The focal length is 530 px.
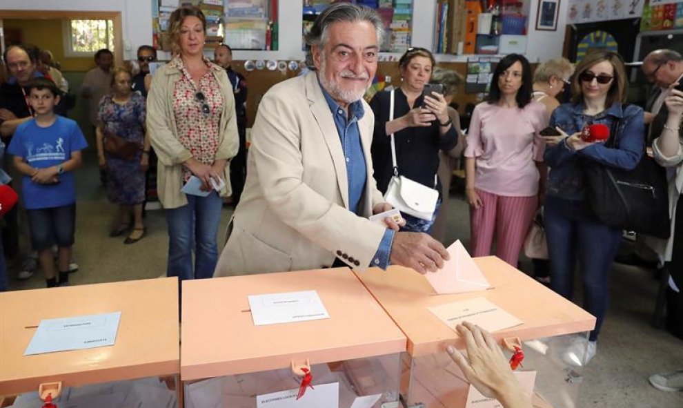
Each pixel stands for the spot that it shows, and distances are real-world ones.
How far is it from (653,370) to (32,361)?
2.80m

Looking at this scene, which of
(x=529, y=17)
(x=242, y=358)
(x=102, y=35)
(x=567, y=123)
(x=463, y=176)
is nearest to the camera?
(x=242, y=358)

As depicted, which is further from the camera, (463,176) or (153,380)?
(463,176)

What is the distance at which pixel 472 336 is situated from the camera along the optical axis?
1.14 meters

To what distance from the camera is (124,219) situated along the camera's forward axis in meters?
4.73

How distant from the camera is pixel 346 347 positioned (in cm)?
109

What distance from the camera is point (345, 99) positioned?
1.57 meters

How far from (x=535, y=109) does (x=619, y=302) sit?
1.49m

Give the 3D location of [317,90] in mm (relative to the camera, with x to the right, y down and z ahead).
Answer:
(-70, -335, 1567)

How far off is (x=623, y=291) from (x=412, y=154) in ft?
6.35

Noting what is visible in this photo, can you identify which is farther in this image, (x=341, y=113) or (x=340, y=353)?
(x=341, y=113)

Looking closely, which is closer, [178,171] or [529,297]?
[529,297]

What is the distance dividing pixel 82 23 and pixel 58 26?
56 cm

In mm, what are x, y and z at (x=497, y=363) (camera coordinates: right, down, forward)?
(325, 333, 1105)

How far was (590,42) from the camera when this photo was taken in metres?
6.53

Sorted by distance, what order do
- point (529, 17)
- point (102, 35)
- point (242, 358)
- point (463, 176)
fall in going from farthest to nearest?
point (102, 35) → point (529, 17) → point (463, 176) → point (242, 358)

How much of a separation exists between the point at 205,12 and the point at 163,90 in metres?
3.50

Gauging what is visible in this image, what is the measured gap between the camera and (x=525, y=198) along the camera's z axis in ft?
9.81

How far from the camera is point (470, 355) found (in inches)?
44.0

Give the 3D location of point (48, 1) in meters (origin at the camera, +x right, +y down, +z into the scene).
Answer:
(-3.01, -2.08, 5.44)

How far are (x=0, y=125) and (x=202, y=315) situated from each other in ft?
10.3

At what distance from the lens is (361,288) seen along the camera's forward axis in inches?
55.0

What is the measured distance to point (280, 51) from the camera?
19.9 feet
